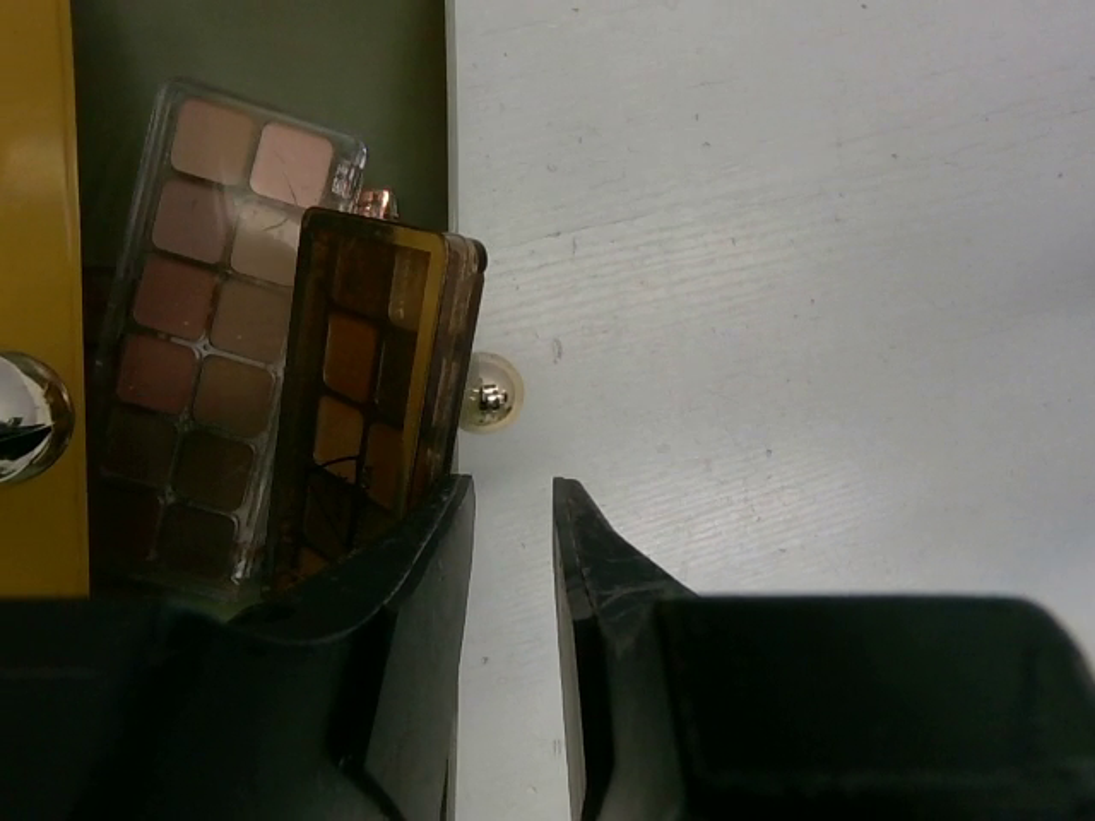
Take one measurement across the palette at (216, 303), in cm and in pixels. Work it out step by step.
True span ≈ 13.1 cm
Endpoints: (144, 578), (268, 110)
Span in pixels = √((268 − 144)² + (578 − 110)²) = 484 px
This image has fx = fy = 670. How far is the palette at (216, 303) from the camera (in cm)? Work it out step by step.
Distance = focal length × true span / span in pixels = 670 × 13.1 / 484 = 18.1 cm
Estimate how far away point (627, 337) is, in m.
0.25
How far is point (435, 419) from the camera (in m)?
0.14
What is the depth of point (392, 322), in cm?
14.4
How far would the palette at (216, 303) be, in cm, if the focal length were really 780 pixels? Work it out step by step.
Distance = focal length × true span / span in pixels = 780 × 13.1 / 484 = 21.1 cm
